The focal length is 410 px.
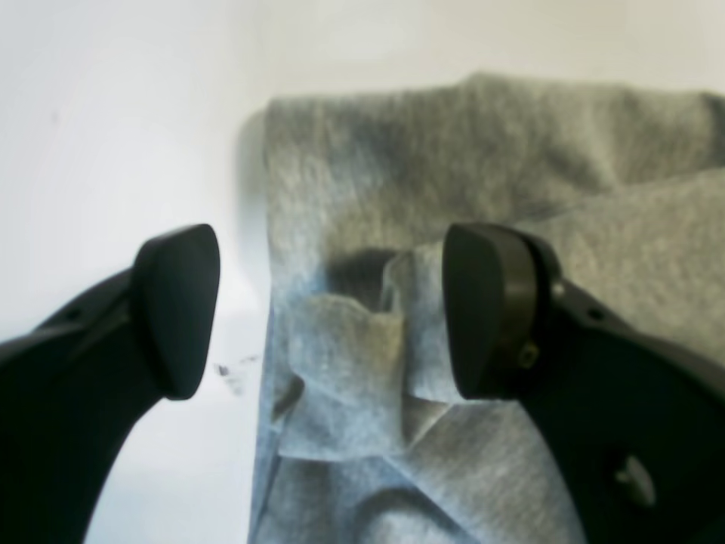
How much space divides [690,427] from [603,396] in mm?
13

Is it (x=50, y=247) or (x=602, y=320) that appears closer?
(x=602, y=320)

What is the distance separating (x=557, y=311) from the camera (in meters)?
0.07

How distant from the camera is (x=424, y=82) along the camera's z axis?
0.14 meters

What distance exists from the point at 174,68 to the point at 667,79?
6.39 inches

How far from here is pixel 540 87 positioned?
0.404 feet

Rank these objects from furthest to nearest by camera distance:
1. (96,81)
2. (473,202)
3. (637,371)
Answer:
(96,81) → (473,202) → (637,371)

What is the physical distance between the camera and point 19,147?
0.15 m

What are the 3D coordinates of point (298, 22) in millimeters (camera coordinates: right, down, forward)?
(-22, -86, 140)

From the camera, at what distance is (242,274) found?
0.14m

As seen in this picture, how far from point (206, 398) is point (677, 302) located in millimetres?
148

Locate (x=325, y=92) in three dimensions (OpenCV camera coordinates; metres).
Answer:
(-0.013, -0.061, 0.139)

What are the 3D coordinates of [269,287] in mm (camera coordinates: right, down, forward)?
(-33, 5, 142)

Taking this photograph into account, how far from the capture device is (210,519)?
0.479 ft

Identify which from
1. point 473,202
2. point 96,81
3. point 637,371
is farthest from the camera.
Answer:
point 96,81

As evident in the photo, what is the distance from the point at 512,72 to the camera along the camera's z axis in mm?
132

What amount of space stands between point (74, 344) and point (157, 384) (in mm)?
23

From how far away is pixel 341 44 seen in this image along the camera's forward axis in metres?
0.14

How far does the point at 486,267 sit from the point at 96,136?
15.0 centimetres

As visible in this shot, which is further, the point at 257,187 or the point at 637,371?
the point at 257,187

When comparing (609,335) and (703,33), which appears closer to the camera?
(609,335)

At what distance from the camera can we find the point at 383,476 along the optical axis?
121mm

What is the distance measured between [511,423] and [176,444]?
116 millimetres
